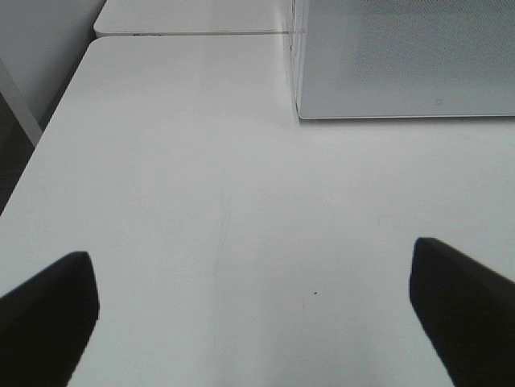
the microwave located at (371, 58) forward offset from the gripper tips along the approach axis: 14 in.
the microwave left or right of hand: Right.
